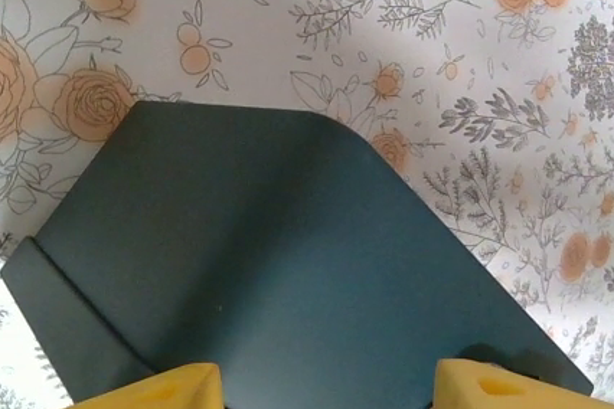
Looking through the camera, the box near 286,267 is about 112 mm away.
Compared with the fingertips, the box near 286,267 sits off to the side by 8 mm left.
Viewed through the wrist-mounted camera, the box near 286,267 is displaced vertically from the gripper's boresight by 8 mm up.
